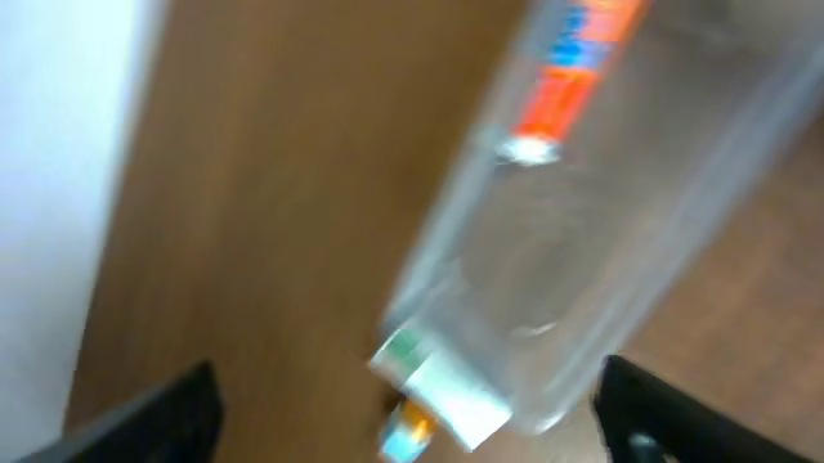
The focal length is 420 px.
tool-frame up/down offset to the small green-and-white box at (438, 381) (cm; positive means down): +20.4
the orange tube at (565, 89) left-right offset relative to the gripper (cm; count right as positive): +10.6
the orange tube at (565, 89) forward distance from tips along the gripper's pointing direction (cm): 23.4
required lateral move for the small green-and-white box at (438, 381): right
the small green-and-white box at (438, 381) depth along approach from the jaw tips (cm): 19.8
